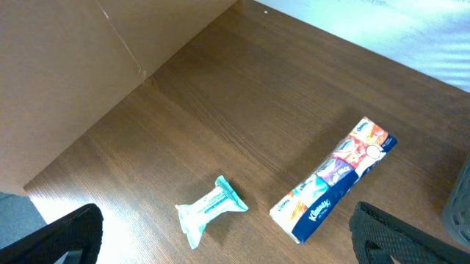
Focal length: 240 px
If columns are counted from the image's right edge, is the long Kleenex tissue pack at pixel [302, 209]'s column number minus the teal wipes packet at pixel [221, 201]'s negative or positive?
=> negative
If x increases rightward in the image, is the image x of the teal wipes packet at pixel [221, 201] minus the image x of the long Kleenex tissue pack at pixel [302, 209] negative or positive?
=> negative
